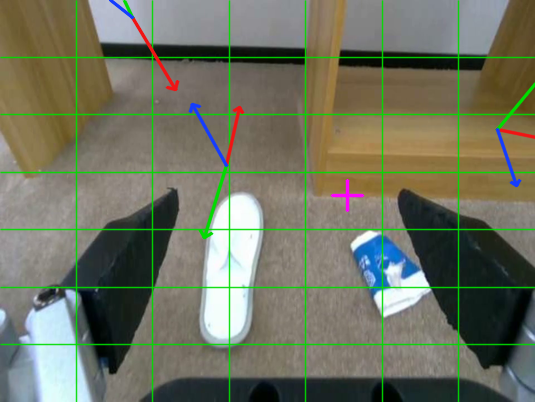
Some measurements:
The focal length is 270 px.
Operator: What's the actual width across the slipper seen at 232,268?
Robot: ~9.2cm
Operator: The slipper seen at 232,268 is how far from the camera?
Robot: ~47.0cm
